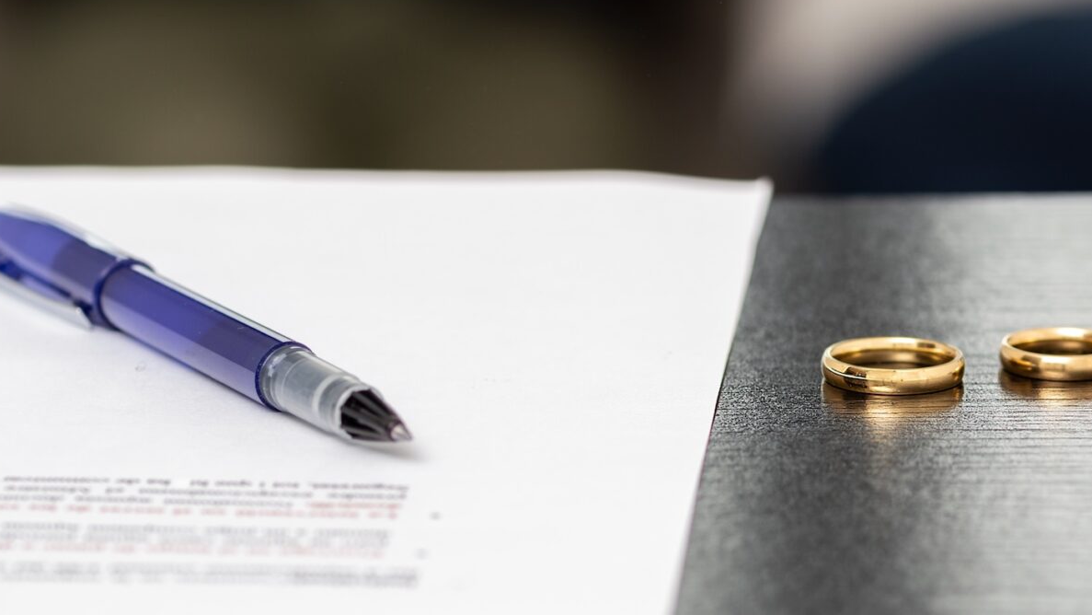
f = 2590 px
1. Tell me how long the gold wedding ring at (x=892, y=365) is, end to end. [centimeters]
2.1 centimeters
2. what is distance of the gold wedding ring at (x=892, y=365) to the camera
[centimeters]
38.4 centimeters
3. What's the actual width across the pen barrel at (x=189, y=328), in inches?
0.4 inches
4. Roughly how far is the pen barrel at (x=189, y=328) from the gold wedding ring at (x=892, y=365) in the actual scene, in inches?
4.1 inches
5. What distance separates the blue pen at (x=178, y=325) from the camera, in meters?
0.386 meters
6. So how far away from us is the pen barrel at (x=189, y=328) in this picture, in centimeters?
38.3 centimeters
